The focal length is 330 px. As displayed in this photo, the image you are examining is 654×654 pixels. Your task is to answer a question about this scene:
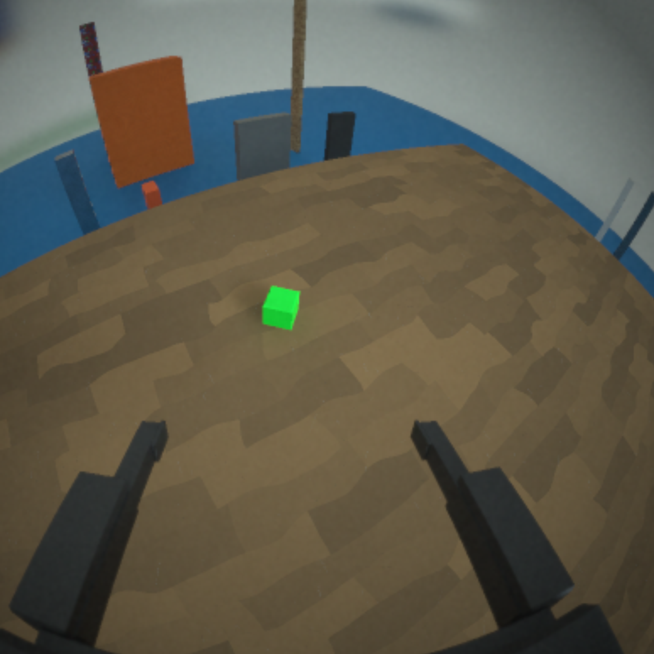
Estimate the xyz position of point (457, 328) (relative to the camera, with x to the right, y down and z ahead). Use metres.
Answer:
(0.136, 0.002, 0.329)

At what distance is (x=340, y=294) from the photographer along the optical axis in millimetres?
335

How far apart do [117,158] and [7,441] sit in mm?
2436

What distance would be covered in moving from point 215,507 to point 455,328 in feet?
0.904

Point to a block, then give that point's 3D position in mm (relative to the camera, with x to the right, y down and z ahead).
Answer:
(281, 308), at (-39, -16, 280)

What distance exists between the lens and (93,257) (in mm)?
328

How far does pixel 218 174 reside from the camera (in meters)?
2.183

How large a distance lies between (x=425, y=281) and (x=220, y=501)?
301 millimetres

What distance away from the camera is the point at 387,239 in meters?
0.406

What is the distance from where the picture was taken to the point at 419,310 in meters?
0.337

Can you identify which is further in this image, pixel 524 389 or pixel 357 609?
pixel 524 389

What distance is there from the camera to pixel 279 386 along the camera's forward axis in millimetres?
264

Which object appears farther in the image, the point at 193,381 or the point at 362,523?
the point at 193,381

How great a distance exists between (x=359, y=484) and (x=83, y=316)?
1.002 ft

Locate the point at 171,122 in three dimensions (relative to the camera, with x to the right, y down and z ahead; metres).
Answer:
(-1.075, -1.514, 1.911)

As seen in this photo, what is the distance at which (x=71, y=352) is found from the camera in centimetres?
24.9

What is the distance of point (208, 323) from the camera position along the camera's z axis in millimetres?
292

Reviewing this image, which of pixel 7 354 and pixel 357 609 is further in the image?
pixel 7 354
